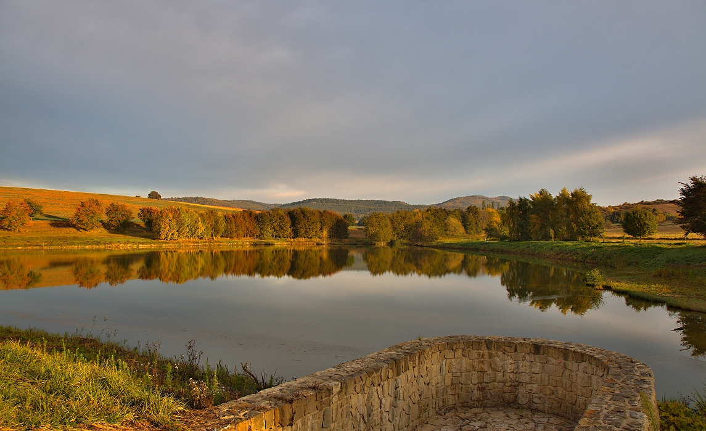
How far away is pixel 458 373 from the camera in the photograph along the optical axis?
5.92 metres

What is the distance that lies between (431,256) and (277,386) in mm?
43108

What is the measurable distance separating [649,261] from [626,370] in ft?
81.0

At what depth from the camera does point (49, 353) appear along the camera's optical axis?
625cm

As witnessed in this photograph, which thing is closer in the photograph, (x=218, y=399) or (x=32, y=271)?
(x=218, y=399)

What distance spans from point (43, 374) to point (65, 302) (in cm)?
1393

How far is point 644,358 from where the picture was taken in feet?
29.6

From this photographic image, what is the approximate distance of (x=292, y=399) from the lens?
3758 mm

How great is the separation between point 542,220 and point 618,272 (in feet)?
90.7

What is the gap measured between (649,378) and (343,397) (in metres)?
3.90

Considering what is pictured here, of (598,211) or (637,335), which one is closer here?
(637,335)

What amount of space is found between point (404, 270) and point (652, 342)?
68.6ft

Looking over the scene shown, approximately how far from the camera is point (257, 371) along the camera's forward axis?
8047mm

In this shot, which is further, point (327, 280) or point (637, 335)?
point (327, 280)

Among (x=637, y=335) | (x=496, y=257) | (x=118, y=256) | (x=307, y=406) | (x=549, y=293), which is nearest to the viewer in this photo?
(x=307, y=406)

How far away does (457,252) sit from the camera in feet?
180

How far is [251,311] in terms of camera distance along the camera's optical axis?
48.0 ft

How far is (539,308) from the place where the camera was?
15.2m

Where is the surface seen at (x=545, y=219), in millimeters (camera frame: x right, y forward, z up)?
(25798, 49938, -577)

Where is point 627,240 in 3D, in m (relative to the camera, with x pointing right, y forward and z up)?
(29.13, 39.66, -2.68)

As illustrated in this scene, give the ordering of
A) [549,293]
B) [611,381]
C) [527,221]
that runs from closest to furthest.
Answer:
[611,381], [549,293], [527,221]

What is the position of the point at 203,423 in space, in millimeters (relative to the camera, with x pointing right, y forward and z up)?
(-1311, 3268, -1823)

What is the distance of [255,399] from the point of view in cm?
378
